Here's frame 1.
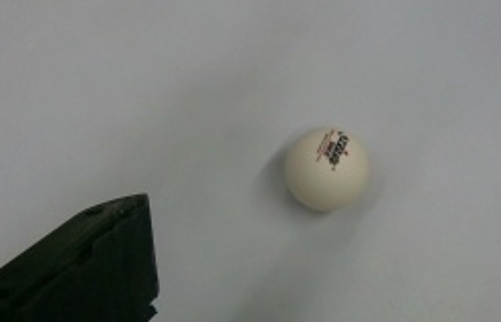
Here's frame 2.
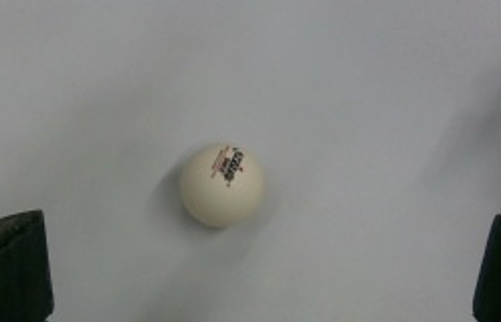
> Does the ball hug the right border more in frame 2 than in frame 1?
no
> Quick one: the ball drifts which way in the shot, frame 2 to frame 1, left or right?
right
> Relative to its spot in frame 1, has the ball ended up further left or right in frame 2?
left
